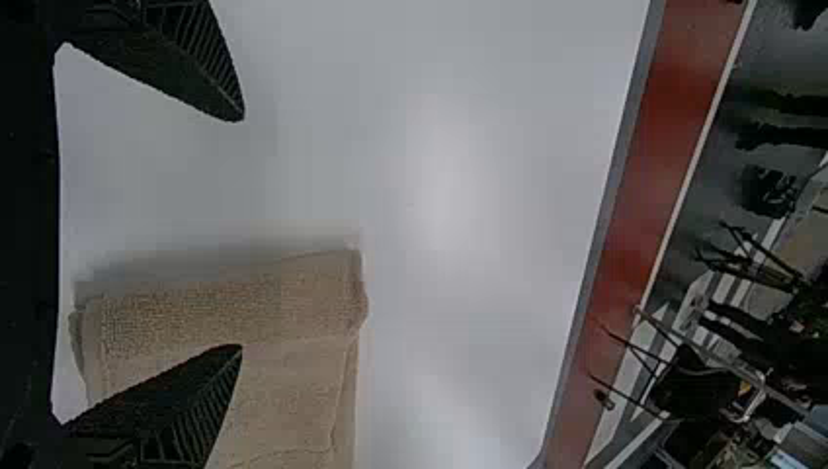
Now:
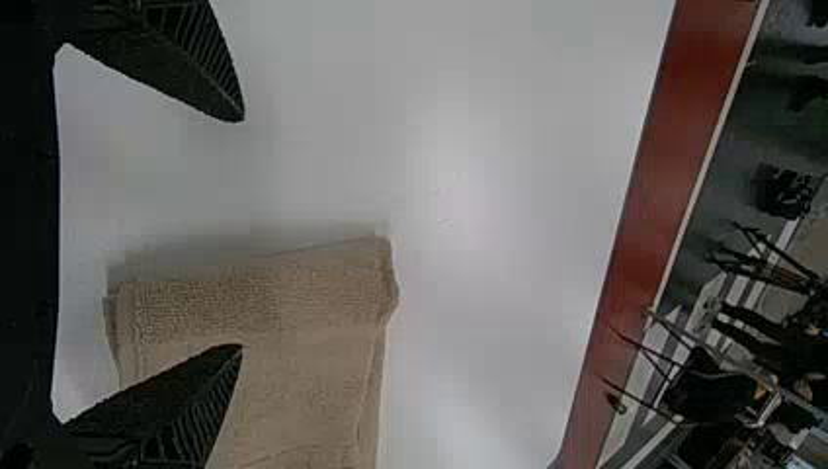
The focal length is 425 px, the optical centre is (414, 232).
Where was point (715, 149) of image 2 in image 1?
[702, 149]
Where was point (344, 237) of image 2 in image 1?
[316, 248]
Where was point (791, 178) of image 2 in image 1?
[777, 178]
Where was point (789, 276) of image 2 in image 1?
[774, 274]
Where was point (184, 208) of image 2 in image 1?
[152, 224]
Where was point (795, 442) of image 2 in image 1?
[779, 436]
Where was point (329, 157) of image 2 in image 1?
[298, 171]
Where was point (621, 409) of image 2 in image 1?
[610, 405]
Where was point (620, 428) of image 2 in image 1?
[608, 424]
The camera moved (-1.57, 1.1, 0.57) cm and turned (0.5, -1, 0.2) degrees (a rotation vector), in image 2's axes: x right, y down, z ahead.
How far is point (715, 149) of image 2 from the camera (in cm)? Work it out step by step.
Same point in image 1: (702, 149)
Lens distortion: small
Without the rotation = (702, 149) rotated by (-0.5, 1, -0.2) degrees = (712, 151)
Disparity in x = 712 − 715 = -3 px, too small to triangulate
Depth ≈ 257.9 cm
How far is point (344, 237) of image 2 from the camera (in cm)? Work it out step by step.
Same point in image 1: (316, 248)
Lens distortion: small
Without the rotation = (316, 248) rotated by (-0.5, 1, -0.2) degrees = (324, 252)
Disparity in x = 324 − 344 = -20 px
Pixels from centre = 324 − 414 = -90 px
Depth = (focal length × move right − pixels from centre × move ahead) / disparity = (425 × (-1.57) − (-90) × 0.57) / (-20) = (-667.25 − (-51.3)) / (-20) = -615.95 / (-20) = 30.8 cm
